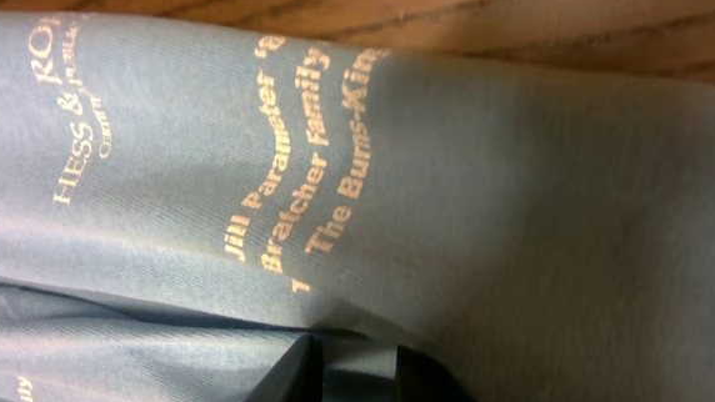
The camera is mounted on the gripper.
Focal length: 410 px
Question: Who is nearer to the camera, the spot at 578,211 or the spot at 54,176? Reply in plain English.
Answer: The spot at 578,211 is closest.

Question: Say the depth of the printed fabric at 525,199. Reply in plain English.
Answer: Close to 7.2 centimeters.

Question: What's the camera depth reading for the spot at 265,26? Reply in plain English.
Answer: Approximately 9.2 centimeters.

Question: How far from the camera would you say the spot at 524,332 is? Reply in plain English.
Answer: Around 7.4 centimeters.

Question: Taking 10 centimeters as the threshold, is the spot at 366,310 beyond it from the camera?
Answer: nope

Question: Is the gap between the camera and the spot at 434,282 smaller than 18 centimeters?
Answer: yep

